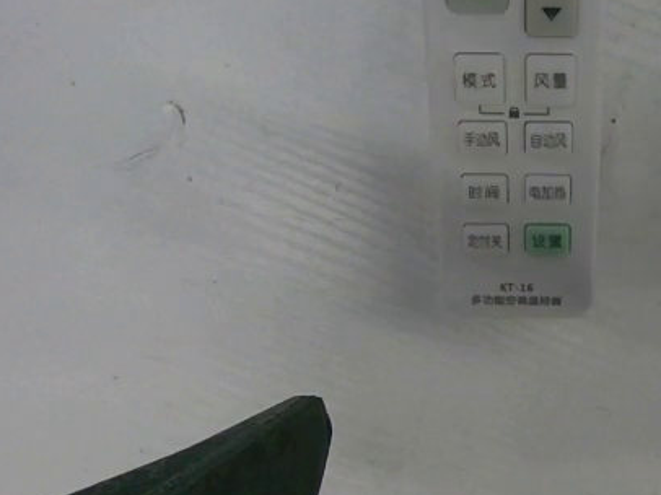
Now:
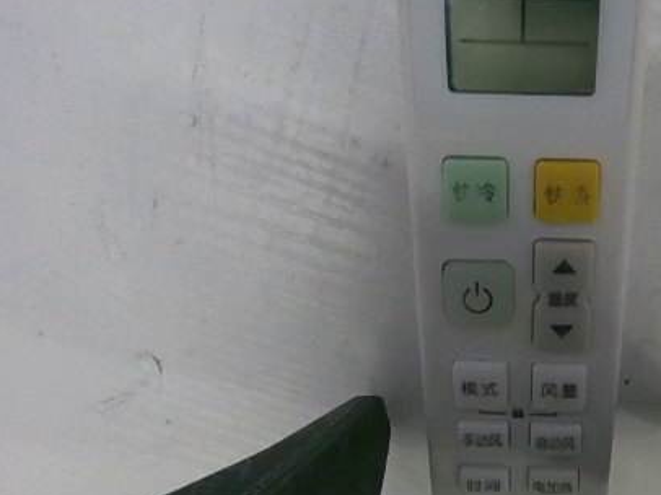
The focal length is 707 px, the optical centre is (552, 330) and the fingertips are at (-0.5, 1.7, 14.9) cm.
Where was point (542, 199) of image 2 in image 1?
out of view
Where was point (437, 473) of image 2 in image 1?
[441, 184]
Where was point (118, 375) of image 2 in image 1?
[143, 128]
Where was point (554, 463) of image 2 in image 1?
[548, 165]
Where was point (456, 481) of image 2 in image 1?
[459, 189]
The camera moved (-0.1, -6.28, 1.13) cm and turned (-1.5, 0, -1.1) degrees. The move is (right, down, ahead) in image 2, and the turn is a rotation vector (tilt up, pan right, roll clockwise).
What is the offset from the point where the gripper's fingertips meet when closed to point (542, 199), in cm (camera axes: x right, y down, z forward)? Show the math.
Same point in image 1: out of view, so can't triangulate
Depth: about 10.7 cm
Right of the camera = (x - centre x) * depth / focal length = (542 - 552) * 10.7 / 707 = -0.2 cm
Down from the camera = (y - centre y) * depth / focal length = (199 - 330) * 10.7 / 707 = -2.0 cm
From the fingertips = (right, down, depth) - fingertips = (-0.2, -2.0, 10.7) - (-0.5, 1.7, 14.9) = (0.3, -3.7, -4.2) cm
Between the fingers? no
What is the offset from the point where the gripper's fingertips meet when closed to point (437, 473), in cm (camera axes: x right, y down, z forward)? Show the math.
Same point in image 1: (441, 184)
Lens distortion: small
Without the rotation = (441, 184) rotated by (1.5, 0, 1.1) degrees = (443, 162)
Parallax in y = 162 - 473 = -311 px
Pixels from centre = 162 - 330 = -168 px
Depth = (focal length * move down - pixels from centre * move ahead) / parallax = (707 * (-6.28) - (-168) * 1.13) / (-311) = (-4439.96 - (-189.84)) / (-311) = -4250.12 / (-311) = 13.7 cm
Right of the camera = (x - centre x) * depth / focal length = (437 - 552) * 13.7 / 707 = -2.2 cm
Down from the camera = (y - centre y) * depth / focal length = (473 - 330) * 13.7 / 707 = 2.8 cm
From the fingertips = (right, down, depth) - fingertips = (-2.2, 2.8, 13.7) - (-0.5, 1.7, 14.9) = (-1.7, 1.1, -1.2) cm
Between the fingers? yes
